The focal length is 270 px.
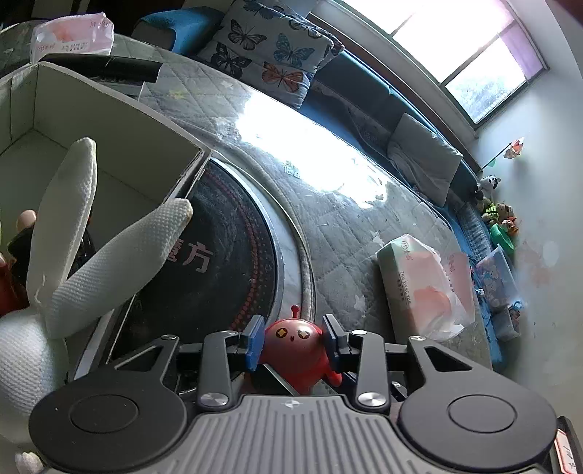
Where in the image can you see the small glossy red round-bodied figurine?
(292, 346)

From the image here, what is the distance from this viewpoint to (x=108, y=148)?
152 mm

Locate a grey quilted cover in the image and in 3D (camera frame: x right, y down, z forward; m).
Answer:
(364, 226), at (0.093, -0.040, 0.345)

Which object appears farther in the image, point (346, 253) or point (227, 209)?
point (346, 253)

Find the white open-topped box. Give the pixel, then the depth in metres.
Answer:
(109,120), 0.137 metres

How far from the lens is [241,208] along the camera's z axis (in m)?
0.244

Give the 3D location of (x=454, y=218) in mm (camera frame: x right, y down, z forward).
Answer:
(1264, -303, 1847)

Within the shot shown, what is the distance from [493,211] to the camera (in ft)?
5.690

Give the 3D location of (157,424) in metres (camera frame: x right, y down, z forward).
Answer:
(-0.031, 0.038, 0.047)

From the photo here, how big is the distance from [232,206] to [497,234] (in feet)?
6.570

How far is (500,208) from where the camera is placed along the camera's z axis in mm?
1697

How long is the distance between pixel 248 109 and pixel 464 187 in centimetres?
209.5

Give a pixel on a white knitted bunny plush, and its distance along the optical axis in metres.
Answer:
(70,255), 0.079 metres

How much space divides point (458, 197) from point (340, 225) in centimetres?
205.1

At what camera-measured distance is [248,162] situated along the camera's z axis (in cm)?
28.0

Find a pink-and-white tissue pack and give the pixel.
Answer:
(423,284)

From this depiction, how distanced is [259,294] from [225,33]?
142.0cm

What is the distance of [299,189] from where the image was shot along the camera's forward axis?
304mm

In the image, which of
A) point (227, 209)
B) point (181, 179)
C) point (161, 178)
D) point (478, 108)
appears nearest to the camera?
point (181, 179)

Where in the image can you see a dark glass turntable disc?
(226, 263)

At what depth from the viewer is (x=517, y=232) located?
1562 mm

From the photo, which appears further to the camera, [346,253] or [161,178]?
[346,253]

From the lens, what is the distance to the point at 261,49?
1.050m
